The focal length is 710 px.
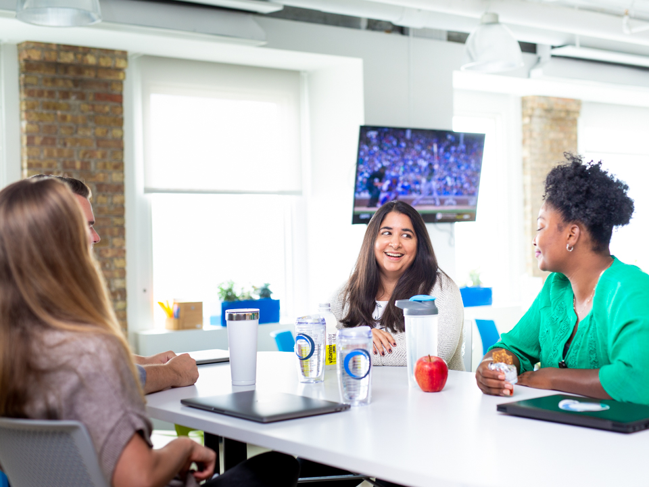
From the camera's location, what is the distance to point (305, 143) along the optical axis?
5730 millimetres

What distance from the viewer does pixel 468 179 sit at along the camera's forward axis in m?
5.65

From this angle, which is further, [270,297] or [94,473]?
[270,297]

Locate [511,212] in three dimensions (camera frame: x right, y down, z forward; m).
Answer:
(1.87, -0.31, 7.08)

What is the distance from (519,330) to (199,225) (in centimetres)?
353

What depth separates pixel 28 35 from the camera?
14.0 feet

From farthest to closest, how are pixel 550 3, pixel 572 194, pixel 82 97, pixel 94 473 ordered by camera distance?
1. pixel 550 3
2. pixel 82 97
3. pixel 572 194
4. pixel 94 473

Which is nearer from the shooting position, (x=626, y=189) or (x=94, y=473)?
(x=94, y=473)

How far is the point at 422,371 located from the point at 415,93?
12.8 feet

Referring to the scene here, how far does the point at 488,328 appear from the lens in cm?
439

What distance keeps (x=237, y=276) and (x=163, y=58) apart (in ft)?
5.61

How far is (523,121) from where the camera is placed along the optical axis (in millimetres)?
7051

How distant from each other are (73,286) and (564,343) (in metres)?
1.41

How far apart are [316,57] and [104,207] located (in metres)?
1.84

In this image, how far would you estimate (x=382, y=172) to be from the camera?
5199 millimetres

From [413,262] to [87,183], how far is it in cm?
259

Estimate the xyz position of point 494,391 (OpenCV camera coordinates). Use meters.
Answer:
(0.43, 0.37, 1.79)

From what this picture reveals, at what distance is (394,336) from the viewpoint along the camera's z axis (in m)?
2.55

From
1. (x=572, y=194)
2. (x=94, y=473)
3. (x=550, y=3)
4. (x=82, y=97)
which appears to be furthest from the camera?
(x=550, y=3)

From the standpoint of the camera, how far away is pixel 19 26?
13.4 ft

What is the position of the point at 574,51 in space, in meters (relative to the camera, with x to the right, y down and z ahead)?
(2.07, -1.59, 5.86)

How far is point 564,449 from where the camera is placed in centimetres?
127

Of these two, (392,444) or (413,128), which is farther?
(413,128)
